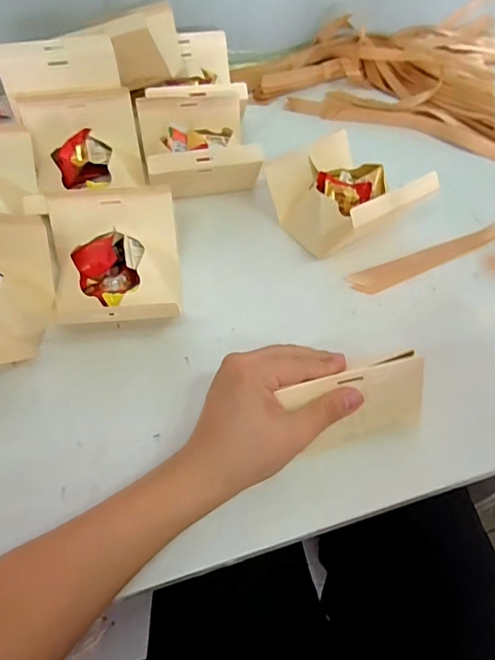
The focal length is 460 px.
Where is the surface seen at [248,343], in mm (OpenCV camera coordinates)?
(1, 14, 460)

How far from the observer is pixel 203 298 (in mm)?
488

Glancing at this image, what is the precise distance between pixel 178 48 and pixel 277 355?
0.53 meters

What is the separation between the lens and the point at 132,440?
1.303 ft

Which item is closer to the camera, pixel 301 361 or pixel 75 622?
pixel 75 622

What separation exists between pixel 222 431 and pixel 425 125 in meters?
0.55

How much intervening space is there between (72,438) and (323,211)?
34.0cm

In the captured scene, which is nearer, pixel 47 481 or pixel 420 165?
pixel 47 481

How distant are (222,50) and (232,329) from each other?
17.74 inches

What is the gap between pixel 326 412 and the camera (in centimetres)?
34.9

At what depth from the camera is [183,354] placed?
44.5cm

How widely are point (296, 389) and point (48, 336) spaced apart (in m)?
0.25

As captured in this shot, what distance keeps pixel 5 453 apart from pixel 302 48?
2.317 ft

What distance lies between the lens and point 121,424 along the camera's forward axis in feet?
1.33

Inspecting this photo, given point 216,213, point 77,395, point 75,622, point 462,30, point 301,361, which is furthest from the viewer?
point 462,30

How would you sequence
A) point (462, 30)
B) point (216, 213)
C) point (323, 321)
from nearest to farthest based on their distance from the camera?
point (323, 321) → point (216, 213) → point (462, 30)

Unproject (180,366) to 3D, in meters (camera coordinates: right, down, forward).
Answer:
(-0.063, 0.035, 0.438)

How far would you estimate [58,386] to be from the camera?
423mm

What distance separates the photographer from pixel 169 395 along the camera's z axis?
42.1cm

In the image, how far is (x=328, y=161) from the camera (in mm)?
564

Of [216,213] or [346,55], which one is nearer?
[216,213]

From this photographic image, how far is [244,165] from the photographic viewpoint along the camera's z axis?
1.698ft

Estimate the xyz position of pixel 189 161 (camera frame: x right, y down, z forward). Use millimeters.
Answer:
(-64, -186, 510)
